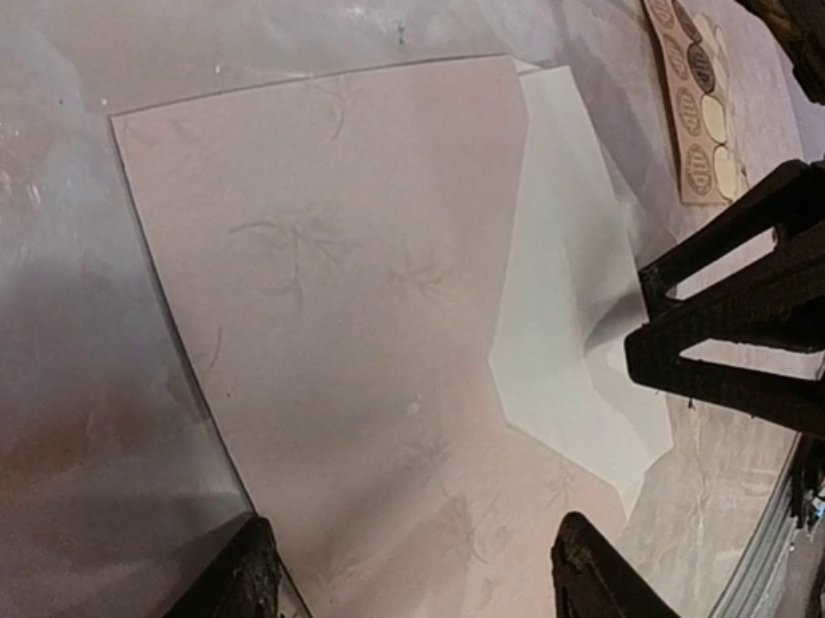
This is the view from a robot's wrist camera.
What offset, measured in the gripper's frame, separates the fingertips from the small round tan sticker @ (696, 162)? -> right 13.7 centimetres, then up 2.3 centimetres, then forward 17.6 centimetres
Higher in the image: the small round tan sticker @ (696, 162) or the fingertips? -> the small round tan sticker @ (696, 162)
